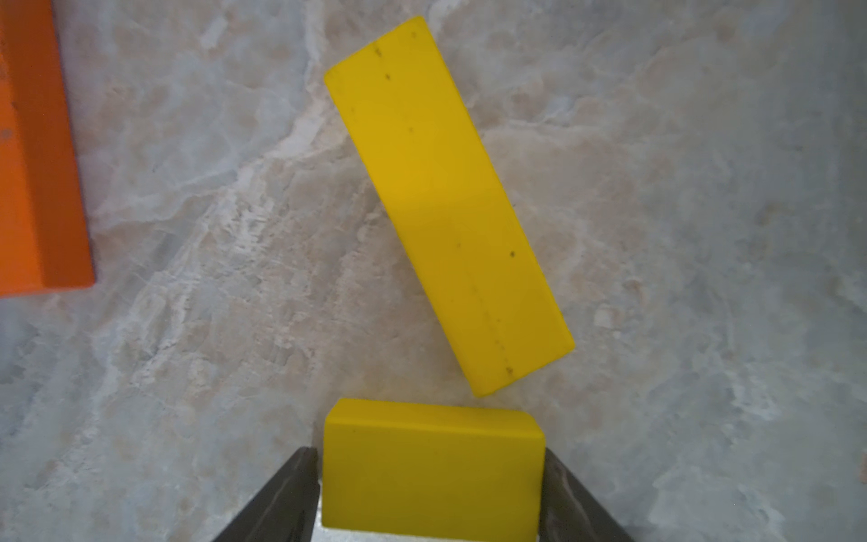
Q: does the long yellow block at (445, 206) fall within 2 in of gripper tips
A: No.
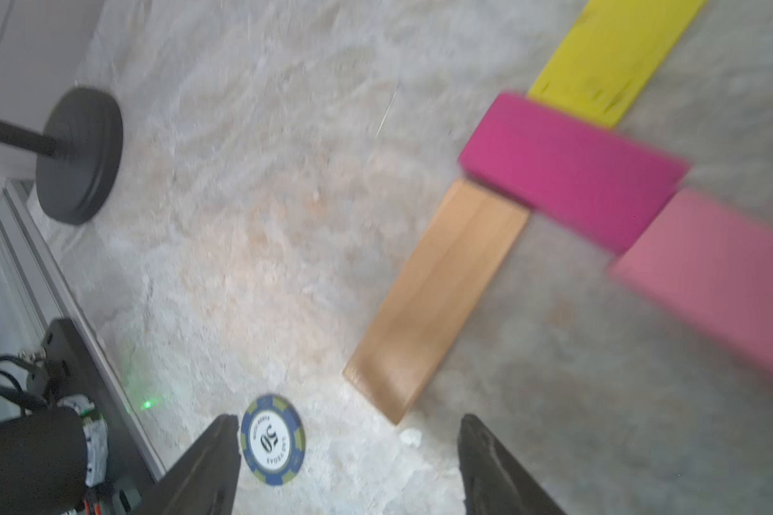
Q: does the wooden block at (437, 298) fall within 1.1 in of gripper tips
A: No.
